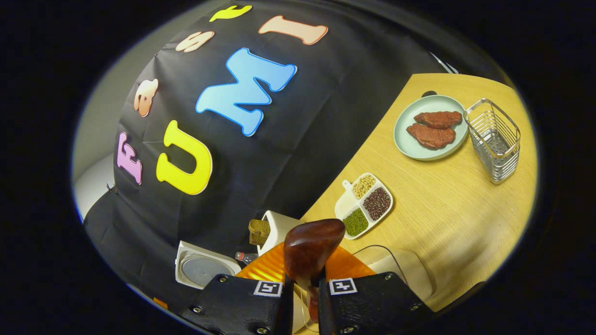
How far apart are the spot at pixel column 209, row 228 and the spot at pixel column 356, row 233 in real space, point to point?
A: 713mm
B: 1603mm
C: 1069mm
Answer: A
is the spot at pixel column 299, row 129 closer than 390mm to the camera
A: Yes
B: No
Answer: B
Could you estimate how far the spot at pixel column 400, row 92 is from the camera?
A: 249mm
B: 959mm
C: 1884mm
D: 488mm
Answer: D
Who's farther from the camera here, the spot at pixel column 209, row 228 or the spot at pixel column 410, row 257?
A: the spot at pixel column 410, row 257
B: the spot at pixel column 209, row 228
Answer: B
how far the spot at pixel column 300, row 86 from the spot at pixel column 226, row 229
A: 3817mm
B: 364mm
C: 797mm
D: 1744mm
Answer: C
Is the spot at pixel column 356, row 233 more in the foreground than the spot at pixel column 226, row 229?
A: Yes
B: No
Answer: A
